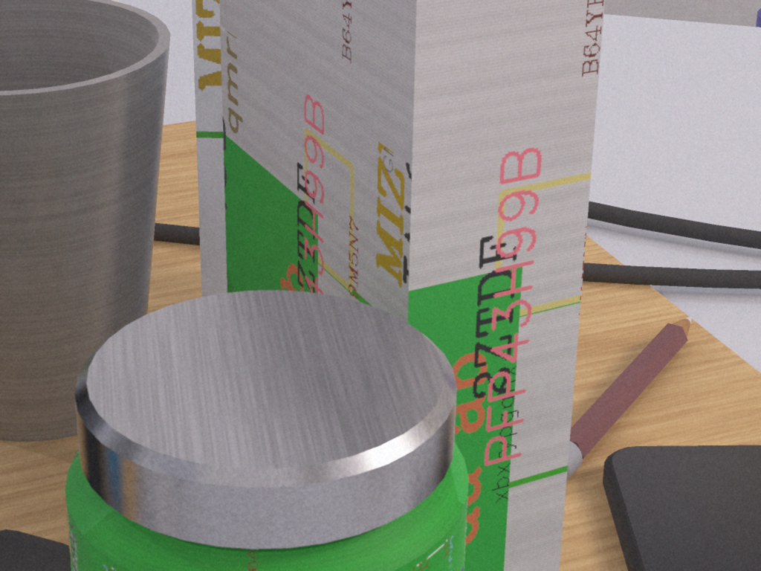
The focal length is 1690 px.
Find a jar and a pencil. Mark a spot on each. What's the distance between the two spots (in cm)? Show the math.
Jar: pixel (267, 442), depth ≈ 25.6 cm
Pencil: pixel (624, 391), depth ≈ 47.9 cm
Gap in the image plane ≈ 8.7 cm
Depth gap = 47.9 − 25.6 = 22.3 cm
Total distance = √(gap in the image plane² + depth gap²) = √(8.7² + 22.3²) = 23.9 cm
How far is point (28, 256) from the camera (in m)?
0.433
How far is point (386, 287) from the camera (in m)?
0.330
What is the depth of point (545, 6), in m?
0.309
